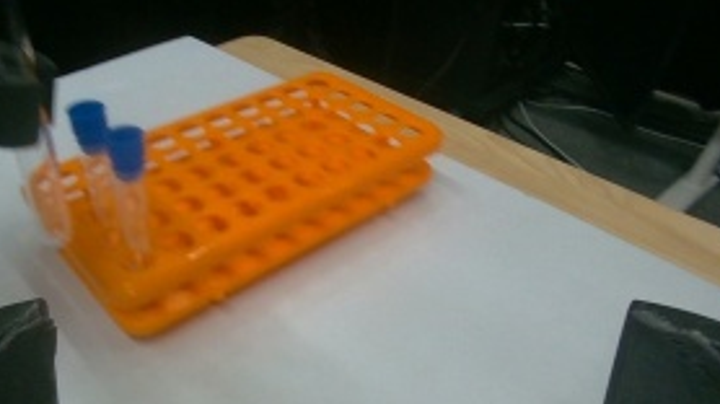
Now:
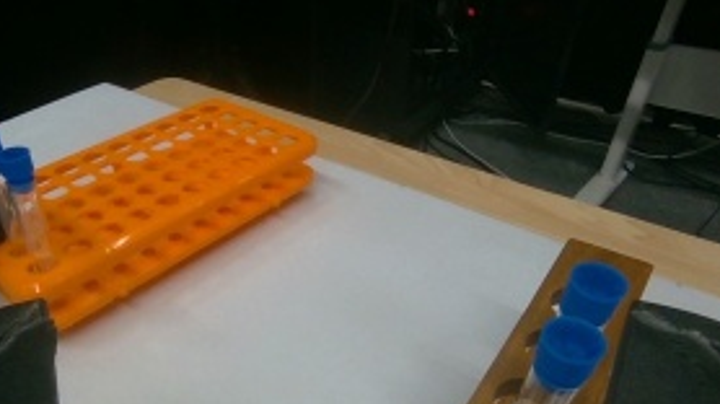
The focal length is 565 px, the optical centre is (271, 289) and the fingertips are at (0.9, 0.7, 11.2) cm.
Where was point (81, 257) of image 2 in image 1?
[181, 254]
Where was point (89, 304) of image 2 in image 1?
[182, 307]
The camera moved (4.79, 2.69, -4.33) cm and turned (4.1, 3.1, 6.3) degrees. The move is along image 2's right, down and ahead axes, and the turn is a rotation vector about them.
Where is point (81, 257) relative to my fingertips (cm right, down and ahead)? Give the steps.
Same point in image 1: (181, 254)
Lens distortion: small
Corrected for the turn = (181, 254) rotated by (-4.1, -3.1, -6.3) degrees = (148, 306)
Parallax in x = 148 - 81 = 67 px
Pixels from centre = 148 - 271 = -123 px
Depth = (focal length * move right - pixels from centre * move ahead) / parallax = (565 * 4.79 - (-123) * (-4.33)) / 67 = (2706.35 - 532.59) / 67 = 2173.76 / 67 = 32.4 cm
Right of the camera = (x - centre x) * depth / focal length = (81 - 271) * 32.4 / 565 = -10.9 cm
Down from the camera = (y - centre y) * depth / focal length = (257 - 289) * 32.4 / 565 = -1.8 cm
From the fingertips = (right, down, depth) - fingertips = (-10.9, -1.8, 32.4) - (0.9, 0.7, 11.2) = (-11.8, -2.5, 21.2) cm
Would the fingertips close on that exact spot? no
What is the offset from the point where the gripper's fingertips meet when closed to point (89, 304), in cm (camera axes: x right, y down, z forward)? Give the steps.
Same point in image 1: (182, 307)
Lens distortion: small
Corrected for the turn = (182, 307) rotated by (-4.1, -3.1, -6.3) degrees = (155, 359)
Parallax in x = 155 - 89 = 66 px
Pixels from centre = 155 - 271 = -116 px
Depth = (focal length * move right - pixels from centre * move ahead) / parallax = (565 * 4.79 - (-116) * (-4.33)) / 66 = (2706.35 - 502.28) / 66 = 2204.07 / 66 = 33.4 cm
Right of the camera = (x - centre x) * depth / focal length = (89 - 271) * 33.4 / 565 = -10.8 cm
Down from the camera = (y - centre y) * depth / focal length = (304 - 289) * 33.4 / 565 = 0.9 cm
From the fingertips = (right, down, depth) - fingertips = (-10.8, 0.9, 33.4) - (0.9, 0.7, 11.2) = (-11.7, 0.2, 22.2) cm
Would the fingertips close on that exact spot? no
